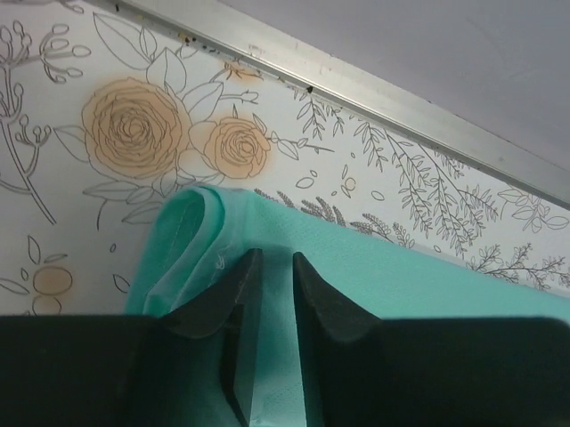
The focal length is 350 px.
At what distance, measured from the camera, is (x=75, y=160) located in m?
0.131

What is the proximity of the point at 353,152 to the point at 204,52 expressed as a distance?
0.080 metres

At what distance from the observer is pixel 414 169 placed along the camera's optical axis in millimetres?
180

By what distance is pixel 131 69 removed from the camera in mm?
136

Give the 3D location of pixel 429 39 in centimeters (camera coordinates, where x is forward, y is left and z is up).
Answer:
(17.2, -7.5, 8.8)

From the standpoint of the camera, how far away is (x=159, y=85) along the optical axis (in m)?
0.140

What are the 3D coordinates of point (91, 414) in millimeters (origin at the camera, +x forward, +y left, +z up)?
(29, 16, -17)

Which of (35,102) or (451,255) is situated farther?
(451,255)

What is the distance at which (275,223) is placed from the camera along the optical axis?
0.497ft

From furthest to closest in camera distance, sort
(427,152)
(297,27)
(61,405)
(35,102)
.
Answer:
1. (427,152)
2. (297,27)
3. (35,102)
4. (61,405)

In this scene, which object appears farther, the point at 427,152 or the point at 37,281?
the point at 427,152

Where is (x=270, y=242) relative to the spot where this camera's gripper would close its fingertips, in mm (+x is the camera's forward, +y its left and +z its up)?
(1, 2, 7)

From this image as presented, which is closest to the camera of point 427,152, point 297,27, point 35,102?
point 35,102

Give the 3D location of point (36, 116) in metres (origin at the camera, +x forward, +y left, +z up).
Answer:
(0.126, 0.088, 0.037)

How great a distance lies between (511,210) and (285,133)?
5.75 inches

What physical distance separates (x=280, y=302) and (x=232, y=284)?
5.5cm

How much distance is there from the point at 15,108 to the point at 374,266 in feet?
0.528

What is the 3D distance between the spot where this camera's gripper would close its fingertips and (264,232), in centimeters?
1.2

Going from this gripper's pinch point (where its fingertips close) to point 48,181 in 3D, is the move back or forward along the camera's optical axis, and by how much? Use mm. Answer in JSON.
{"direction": "back", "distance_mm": 21}

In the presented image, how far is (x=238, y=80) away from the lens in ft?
0.491

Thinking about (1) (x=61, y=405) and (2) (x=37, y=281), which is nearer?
(1) (x=61, y=405)

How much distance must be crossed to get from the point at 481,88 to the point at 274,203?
0.131 meters

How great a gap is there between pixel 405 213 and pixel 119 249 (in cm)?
13.6

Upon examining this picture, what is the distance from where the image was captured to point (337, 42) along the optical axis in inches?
6.50

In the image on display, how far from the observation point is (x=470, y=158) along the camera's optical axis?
199 millimetres

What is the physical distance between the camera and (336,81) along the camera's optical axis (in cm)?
17.1

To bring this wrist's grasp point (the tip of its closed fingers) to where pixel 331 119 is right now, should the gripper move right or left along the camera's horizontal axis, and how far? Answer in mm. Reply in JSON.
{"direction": "right", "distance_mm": 27}
